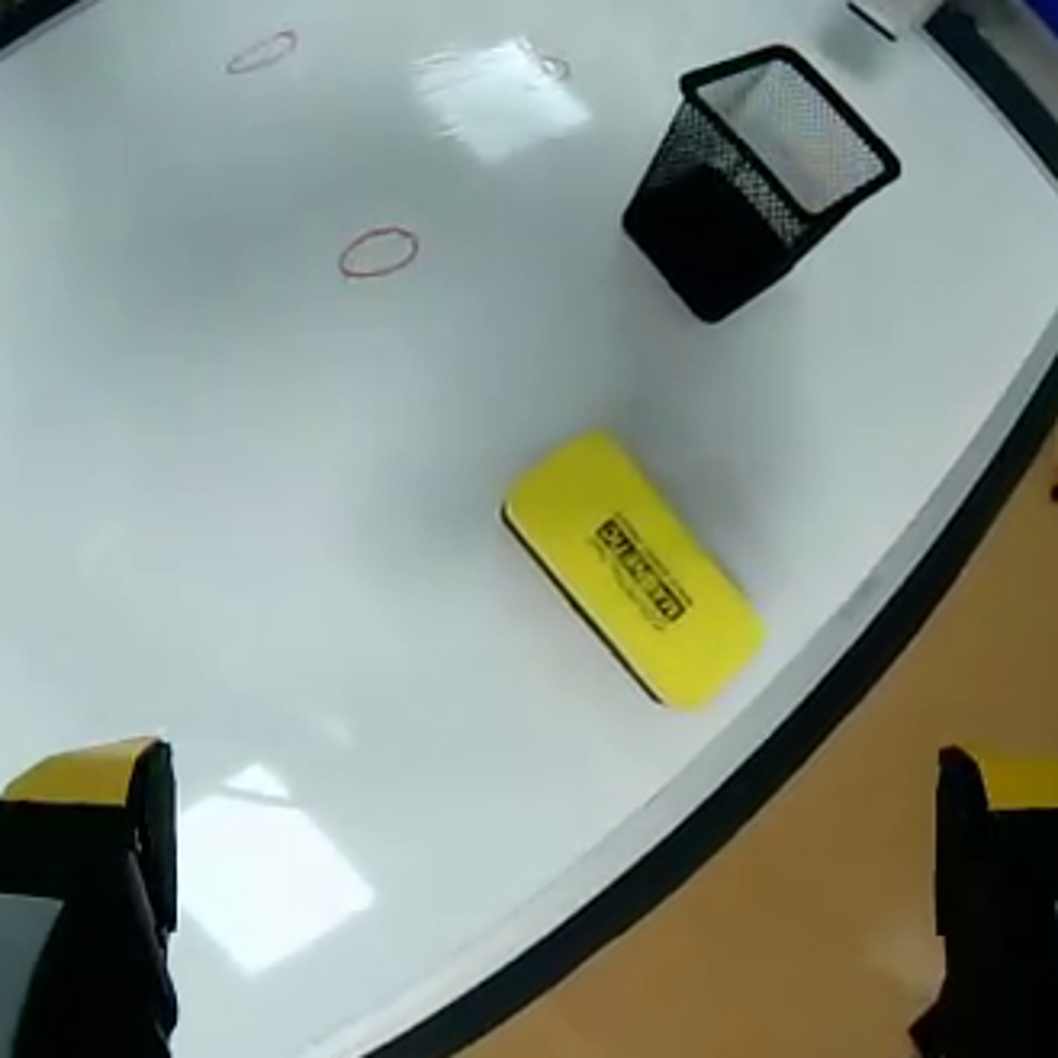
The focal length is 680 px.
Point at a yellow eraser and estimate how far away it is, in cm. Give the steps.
Location: (586, 512)
Opposite edges: (544, 462), (725, 679)
Apparent size = sqrt((725 - 544)^2 + (679 - 462)^2) = 283 px
Actual size: about 10.9 cm
Depth = focal length * actual size / apparent size = 680 * 10.9 / 283 = 26.2 cm
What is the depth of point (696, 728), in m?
0.265
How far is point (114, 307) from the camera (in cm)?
25.5
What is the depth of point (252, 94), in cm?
29.6
